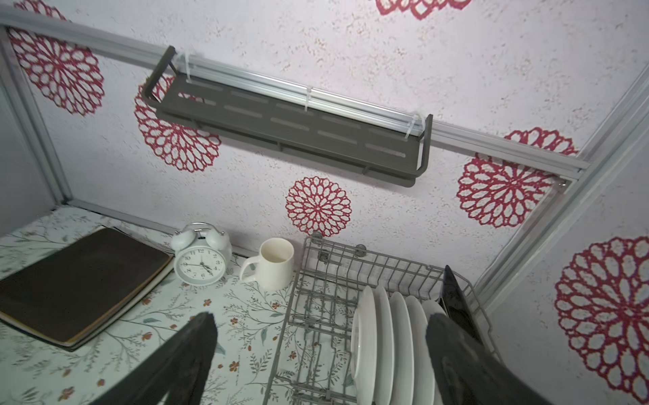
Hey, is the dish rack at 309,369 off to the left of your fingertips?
yes

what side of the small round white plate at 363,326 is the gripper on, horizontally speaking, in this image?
left

